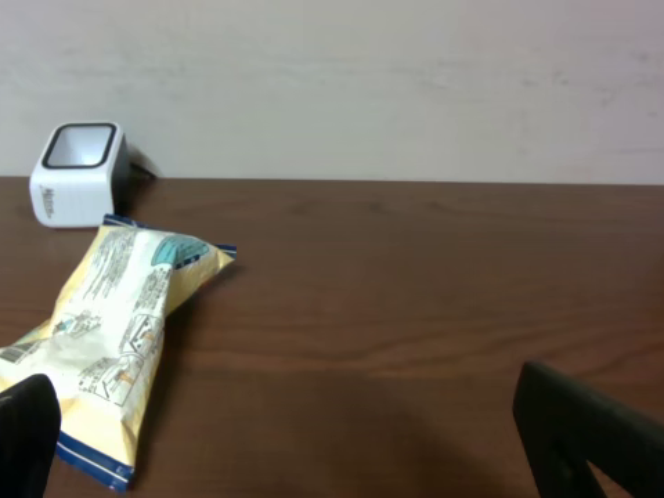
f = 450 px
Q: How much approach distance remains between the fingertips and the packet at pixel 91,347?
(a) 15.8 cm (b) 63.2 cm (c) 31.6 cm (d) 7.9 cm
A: (a)
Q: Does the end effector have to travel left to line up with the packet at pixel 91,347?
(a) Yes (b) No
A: (a)
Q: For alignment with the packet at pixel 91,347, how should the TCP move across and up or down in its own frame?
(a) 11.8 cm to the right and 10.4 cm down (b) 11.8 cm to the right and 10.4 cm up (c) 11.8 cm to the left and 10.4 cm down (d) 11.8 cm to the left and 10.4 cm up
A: (c)
